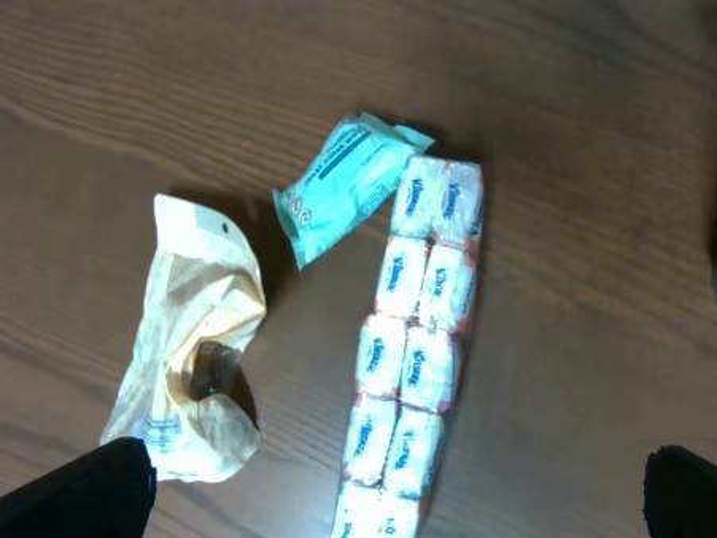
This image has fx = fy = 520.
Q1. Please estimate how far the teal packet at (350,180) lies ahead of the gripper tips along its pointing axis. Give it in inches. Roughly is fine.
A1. It's 12 in.

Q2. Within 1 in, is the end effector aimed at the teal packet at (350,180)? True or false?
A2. False.

